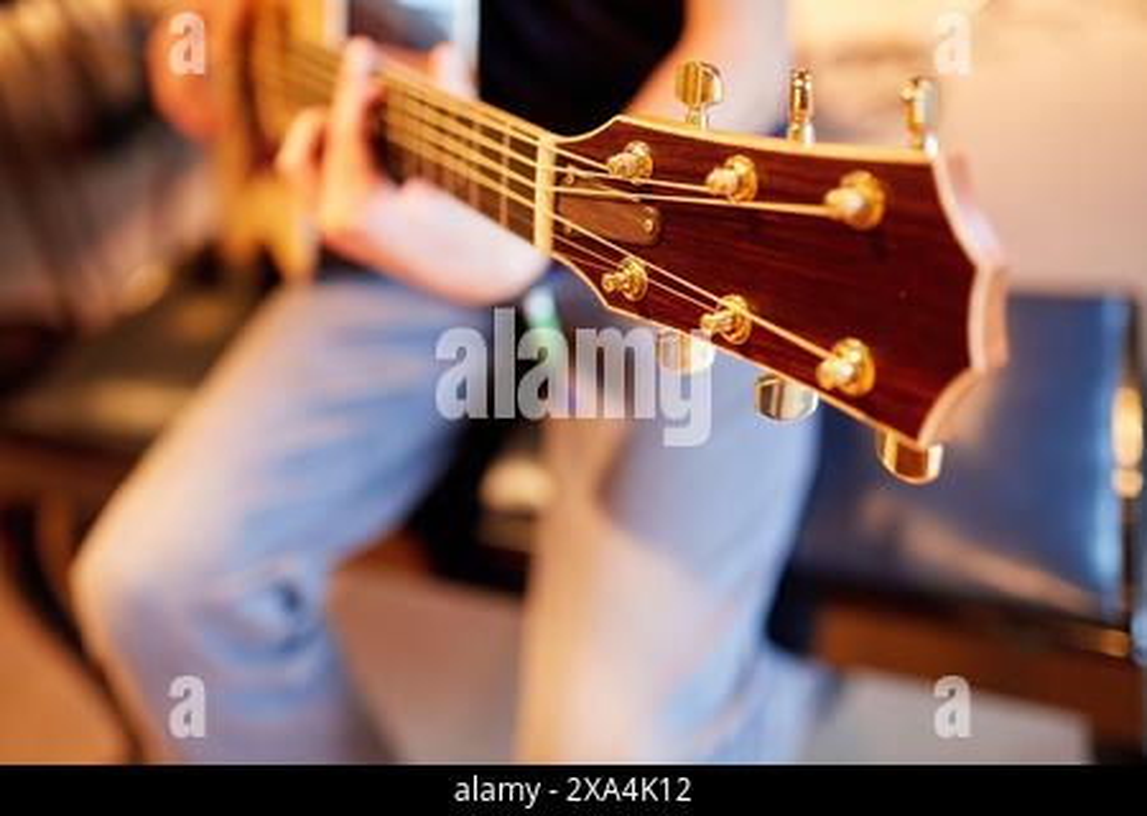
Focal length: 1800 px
[request] What distance separates the gold tuning peg located at <801, 108> from the fretboard located at <426, 133>?
Options: 246 mm | 125 mm | 63 mm
[reply] 246 mm
[request] What distance separates the spot at pixel <470, 564> from the guitar headstock located at <793, 258>?
Options: 481 mm | 779 mm
[reply] 481 mm
[request] What distance separates the spot at pixel <832, 575> from the spot at pixel <582, 562>?
Options: 145 mm | 310 mm
[reply] 145 mm
[request] Checking: how far is the guitar headstock located at <793, 258> from my camera right now?
Options: 1308 mm | 673 mm
[reply] 673 mm
[request] Find the depth of the gold tuning peg located at <801, 108>.
Options: 674 mm | 1401 mm | 324 mm
[reply] 674 mm
[request] Can you tell if the fretboard located at <426, 133> is more than 300 mm away from the camera?
Options: Yes | No
[reply] Yes
[request] I want to know how far the spot at pixel <470, 564> is from the camera.
Options: 1556 mm | 1105 mm
[reply] 1105 mm
[request] Could you estimate how far the spot at pixel <582, 562> is from the camera?
Options: 964 mm | 2119 mm
[reply] 964 mm
